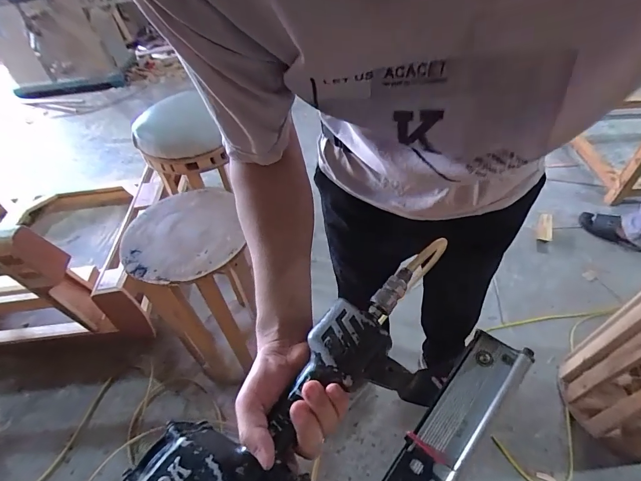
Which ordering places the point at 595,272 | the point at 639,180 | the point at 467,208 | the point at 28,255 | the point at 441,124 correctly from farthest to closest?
the point at 639,180 → the point at 595,272 → the point at 28,255 → the point at 467,208 → the point at 441,124

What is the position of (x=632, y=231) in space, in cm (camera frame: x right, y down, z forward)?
(123.2, -3.4, 137.2)

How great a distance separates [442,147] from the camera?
0.997 feet

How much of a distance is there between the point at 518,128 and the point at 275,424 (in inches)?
12.08

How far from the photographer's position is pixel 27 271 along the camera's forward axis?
2.898 ft

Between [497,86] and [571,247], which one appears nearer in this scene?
[497,86]

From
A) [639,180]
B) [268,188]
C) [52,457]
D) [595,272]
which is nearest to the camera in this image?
[268,188]

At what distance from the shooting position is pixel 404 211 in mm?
530

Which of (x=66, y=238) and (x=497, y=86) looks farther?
(x=66, y=238)

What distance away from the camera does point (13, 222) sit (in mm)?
1584

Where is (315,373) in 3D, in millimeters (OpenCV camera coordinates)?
(-4, 116, 303)

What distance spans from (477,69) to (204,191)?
0.825 m

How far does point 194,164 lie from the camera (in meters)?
1.052

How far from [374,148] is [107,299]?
1.115 m

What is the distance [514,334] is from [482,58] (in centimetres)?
118.1

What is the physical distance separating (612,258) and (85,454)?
6.228ft

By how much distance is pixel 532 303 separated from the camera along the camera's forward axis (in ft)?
4.213

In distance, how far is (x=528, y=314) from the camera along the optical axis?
4.097 ft

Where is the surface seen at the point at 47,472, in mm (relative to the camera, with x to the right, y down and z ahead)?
(-788, 669, 1002)

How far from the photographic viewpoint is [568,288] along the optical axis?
1.305m

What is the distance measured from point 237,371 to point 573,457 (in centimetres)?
100.2

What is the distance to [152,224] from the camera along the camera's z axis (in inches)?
34.49

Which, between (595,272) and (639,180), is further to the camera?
(639,180)
